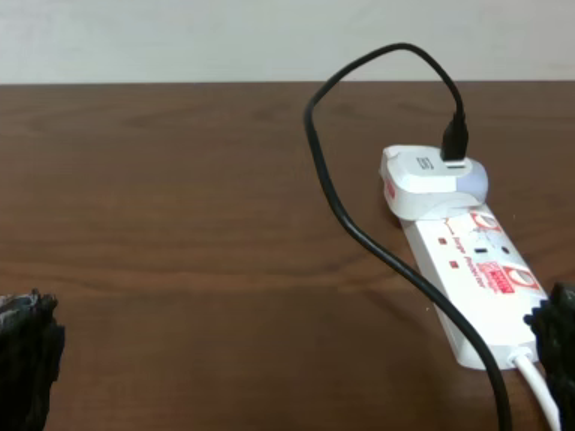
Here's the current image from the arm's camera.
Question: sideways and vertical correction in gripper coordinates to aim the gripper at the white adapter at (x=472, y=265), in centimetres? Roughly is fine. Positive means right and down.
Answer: [11, 11]

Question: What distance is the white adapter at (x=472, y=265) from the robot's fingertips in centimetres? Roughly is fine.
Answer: 24

